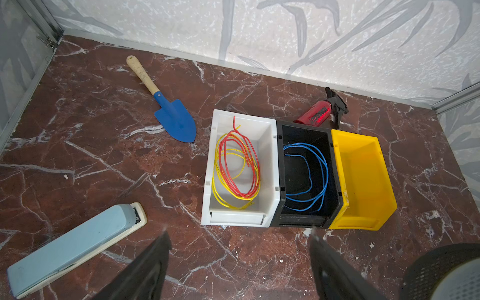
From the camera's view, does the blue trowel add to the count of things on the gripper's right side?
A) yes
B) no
B
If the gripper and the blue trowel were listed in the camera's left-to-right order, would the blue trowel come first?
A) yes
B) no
A
